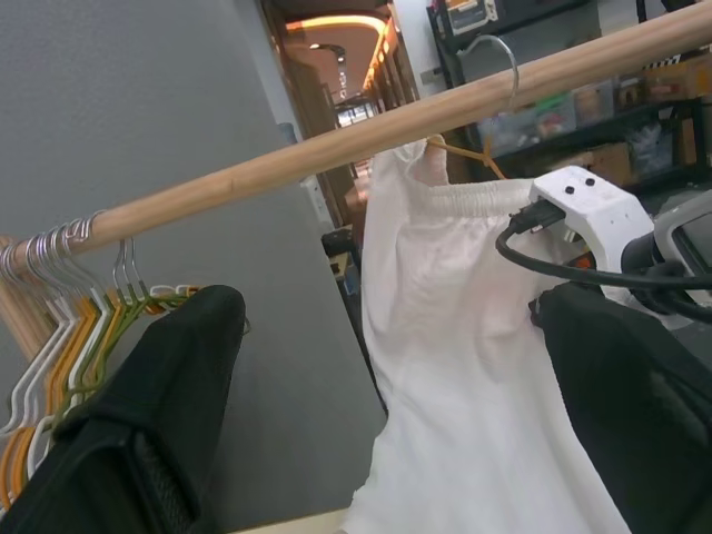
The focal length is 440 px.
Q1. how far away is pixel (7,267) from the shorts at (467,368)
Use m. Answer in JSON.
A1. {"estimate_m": 0.393}

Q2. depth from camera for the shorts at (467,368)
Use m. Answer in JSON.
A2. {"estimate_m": 0.379}

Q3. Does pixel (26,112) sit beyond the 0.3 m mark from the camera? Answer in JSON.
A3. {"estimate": true}

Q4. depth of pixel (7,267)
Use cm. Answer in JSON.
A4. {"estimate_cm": 35.5}

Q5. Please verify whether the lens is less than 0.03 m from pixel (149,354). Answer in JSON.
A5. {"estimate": false}

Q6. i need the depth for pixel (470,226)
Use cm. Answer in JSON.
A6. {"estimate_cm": 37.5}

